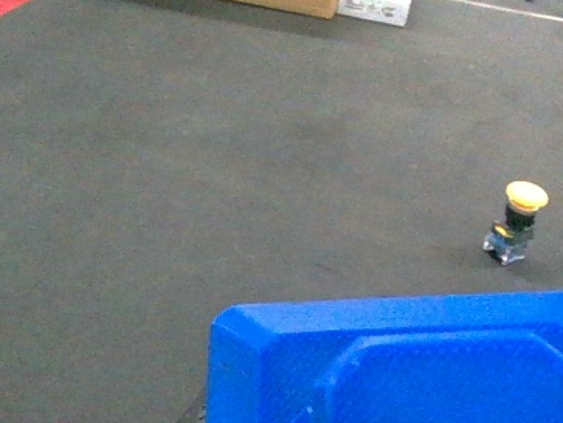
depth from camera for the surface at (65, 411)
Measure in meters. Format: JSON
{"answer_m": 0.43}

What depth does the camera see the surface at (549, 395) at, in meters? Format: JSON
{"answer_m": 0.07}

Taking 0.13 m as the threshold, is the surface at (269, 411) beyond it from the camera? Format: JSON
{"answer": false}

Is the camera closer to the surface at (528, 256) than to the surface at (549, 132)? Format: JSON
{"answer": true}

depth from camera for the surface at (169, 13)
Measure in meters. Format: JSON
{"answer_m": 1.15}

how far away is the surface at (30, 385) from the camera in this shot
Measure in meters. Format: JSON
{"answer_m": 0.45}

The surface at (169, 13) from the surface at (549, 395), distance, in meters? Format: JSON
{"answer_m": 1.17}

